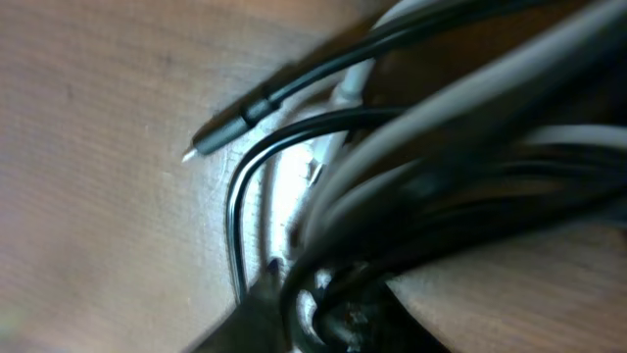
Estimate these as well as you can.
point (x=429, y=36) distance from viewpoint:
6.5 cm
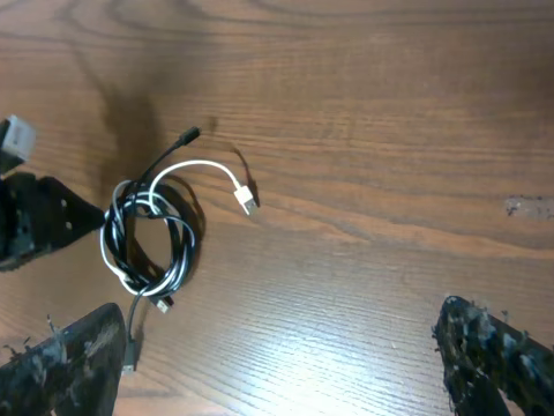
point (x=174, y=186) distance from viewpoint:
40.7 cm
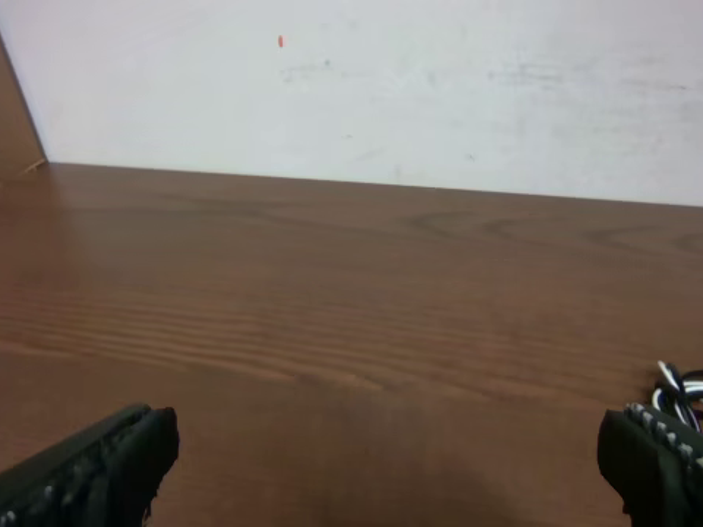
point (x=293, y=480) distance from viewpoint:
26.7 cm
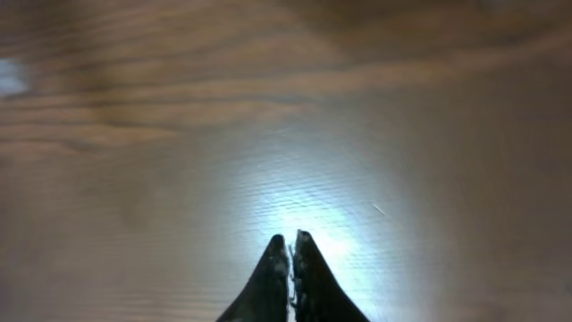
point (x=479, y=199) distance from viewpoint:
19.7 cm
